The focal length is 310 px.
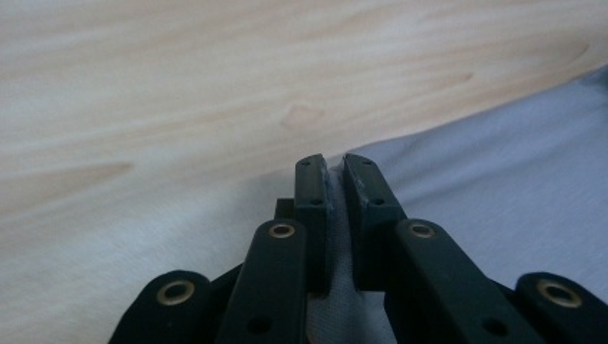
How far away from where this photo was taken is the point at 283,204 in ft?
0.301

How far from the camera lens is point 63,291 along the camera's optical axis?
0.099m

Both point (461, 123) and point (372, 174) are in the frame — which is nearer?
point (372, 174)

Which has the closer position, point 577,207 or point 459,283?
point 459,283

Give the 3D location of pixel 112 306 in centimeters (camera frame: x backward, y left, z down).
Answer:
(-9.9, 6.2, 4.3)

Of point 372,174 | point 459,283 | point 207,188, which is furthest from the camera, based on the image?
point 207,188

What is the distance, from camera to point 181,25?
16.5 cm

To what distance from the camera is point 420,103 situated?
0.518ft

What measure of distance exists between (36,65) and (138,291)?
11.8 cm

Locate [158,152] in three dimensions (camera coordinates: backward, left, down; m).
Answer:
(-0.127, 0.060, -0.008)

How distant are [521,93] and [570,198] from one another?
0.072 m

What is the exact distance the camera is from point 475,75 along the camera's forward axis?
174 mm

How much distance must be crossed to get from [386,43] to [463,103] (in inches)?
2.16

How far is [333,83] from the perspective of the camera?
0.516ft

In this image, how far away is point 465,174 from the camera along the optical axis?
0.126 m

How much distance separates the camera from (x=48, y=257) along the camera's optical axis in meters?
0.104

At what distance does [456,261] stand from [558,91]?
0.169m
